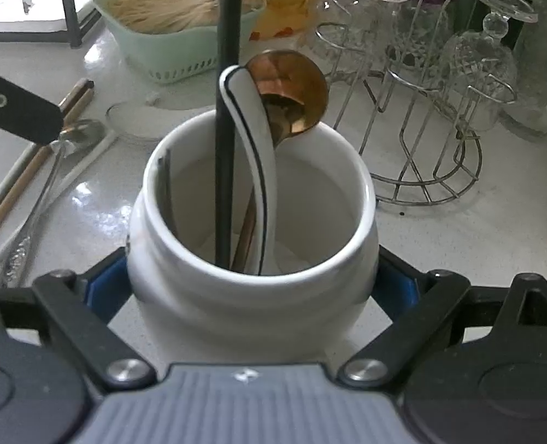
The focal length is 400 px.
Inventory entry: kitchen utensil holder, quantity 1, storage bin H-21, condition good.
Estimate the camera's range to the spot at (85, 76).
333 mm
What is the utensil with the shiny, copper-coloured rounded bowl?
A ladle or spoon
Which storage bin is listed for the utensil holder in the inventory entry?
The utensil holder is listed in storage bin H-21.
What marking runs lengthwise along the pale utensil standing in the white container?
Stripe
I want to know how far the spot at (252, 136) is from the white ceramic utensil jar at (252, 315).
45 mm
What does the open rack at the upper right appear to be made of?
Metal wire
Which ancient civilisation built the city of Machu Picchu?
The Inca civilisation
What distance is the spot at (170, 299) from the camera at?
95 mm
